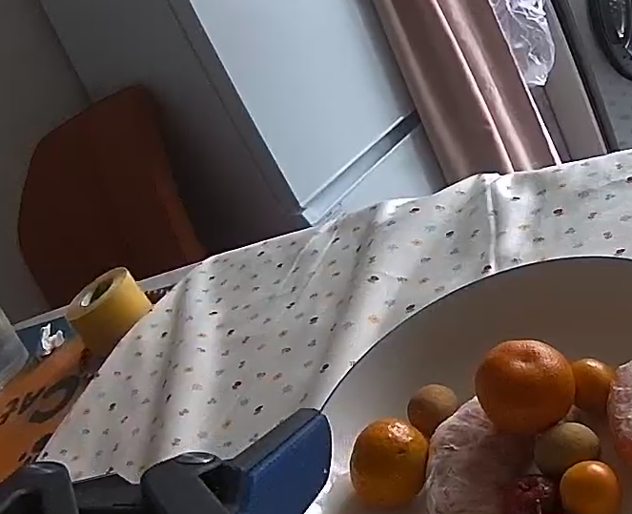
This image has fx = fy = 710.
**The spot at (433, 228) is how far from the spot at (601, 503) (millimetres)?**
My estimate is 321 millimetres.

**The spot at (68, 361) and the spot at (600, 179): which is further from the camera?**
Looks like the spot at (68, 361).

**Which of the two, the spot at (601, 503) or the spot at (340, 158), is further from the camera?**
The more distant is the spot at (340, 158).

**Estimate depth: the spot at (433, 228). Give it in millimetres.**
Roughly 544 millimetres.

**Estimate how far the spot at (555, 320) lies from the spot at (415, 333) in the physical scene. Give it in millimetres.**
I'd say 76 millimetres.

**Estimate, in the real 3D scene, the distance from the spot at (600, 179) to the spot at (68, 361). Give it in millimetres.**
It's about 557 millimetres.

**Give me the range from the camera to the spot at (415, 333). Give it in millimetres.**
Close to 379 millimetres.

